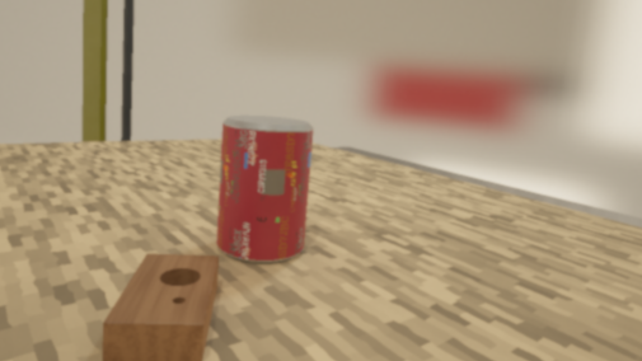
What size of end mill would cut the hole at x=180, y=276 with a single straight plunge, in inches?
1 inch

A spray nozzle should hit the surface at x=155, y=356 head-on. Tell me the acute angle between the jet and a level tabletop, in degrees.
0 deg

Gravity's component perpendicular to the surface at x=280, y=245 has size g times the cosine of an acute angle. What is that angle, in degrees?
90 deg

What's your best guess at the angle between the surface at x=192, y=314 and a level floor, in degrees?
0 deg

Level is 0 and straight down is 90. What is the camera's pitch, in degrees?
13 deg

